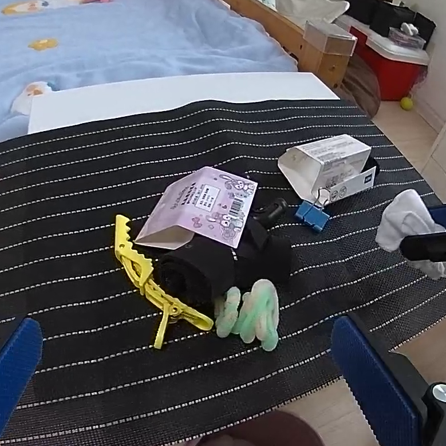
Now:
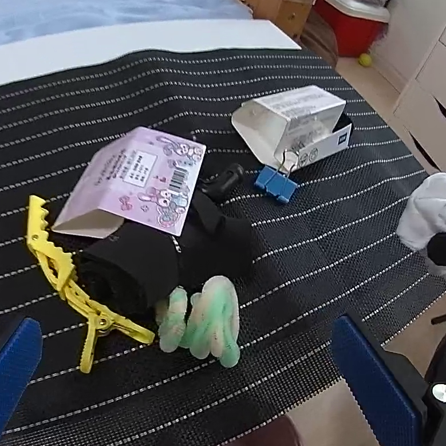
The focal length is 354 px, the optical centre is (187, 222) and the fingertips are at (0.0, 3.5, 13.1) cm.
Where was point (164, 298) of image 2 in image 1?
[222, 294]
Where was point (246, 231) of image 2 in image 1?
[287, 249]
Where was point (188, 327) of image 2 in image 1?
[240, 315]
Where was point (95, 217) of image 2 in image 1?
[173, 232]
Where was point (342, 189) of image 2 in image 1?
[367, 221]
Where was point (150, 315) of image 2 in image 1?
[211, 308]
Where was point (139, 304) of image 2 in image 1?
[207, 295]
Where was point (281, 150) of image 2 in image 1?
[317, 188]
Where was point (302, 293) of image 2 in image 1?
[330, 301]
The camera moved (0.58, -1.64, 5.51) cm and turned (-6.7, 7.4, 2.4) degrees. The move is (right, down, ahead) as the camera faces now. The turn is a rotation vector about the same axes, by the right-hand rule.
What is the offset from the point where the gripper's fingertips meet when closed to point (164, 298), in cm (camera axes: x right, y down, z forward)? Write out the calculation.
In image 1: (222, 294)
Lens distortion: small
With the camera's turn undone = (222, 294) rotated by (6.7, -7.4, -2.4) degrees = (178, 251)
Shift in y = 251 - 298 = -47 px
Pixels from centre = 251 - 222 = 29 px
Depth = (focal length * move down - pixels from centre * move ahead) / shift = (354 * (-1.64) - 29 * 5.51) / (-47) = (-580.56 - 159.79) / (-47) = -740.35 / (-47) = 15.8 cm
Right of the camera = (x - centre x) * depth / focal length = (164 - 187) * 15.8 / 354 = -1.0 cm
Down from the camera = (y - centre y) * depth / focal length = (298 - 222) * 15.8 / 354 = 3.4 cm
Offset = (right, down, depth) - fingertips = (-1.0, 3.4, 15.8) - (0.0, 3.5, 13.1) = (-1.0, -0.1, 2.7) cm
Between the fingers? no
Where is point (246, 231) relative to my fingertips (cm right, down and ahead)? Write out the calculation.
In image 1: (287, 249)
Lens distortion: small
With the camera's turn undone = (287, 249) rotated by (6.7, -7.4, -2.4) degrees = (239, 204)
Shift in y = 204 - 231 = -27 px
Pixels from centre = 204 - 222 = -18 px
Depth = (focal length * move down - pixels from centre * move ahead) / shift = (354 * (-1.64) - (-18) * 5.51) / (-27) = (-580.56 - (-99.18)) / (-27) = -481.38 / (-27) = 17.8 cm
Right of the camera = (x - centre x) * depth / focal length = (246 - 187) * 17.8 / 354 = 3.0 cm
Down from the camera = (y - centre y) * depth / focal length = (231 - 222) * 17.8 / 354 = 0.5 cm
Offset = (right, down, depth) - fingertips = (3.0, 0.5, 17.8) - (0.0, 3.5, 13.1) = (3.0, -3.0, 4.7) cm
Between the fingers? no
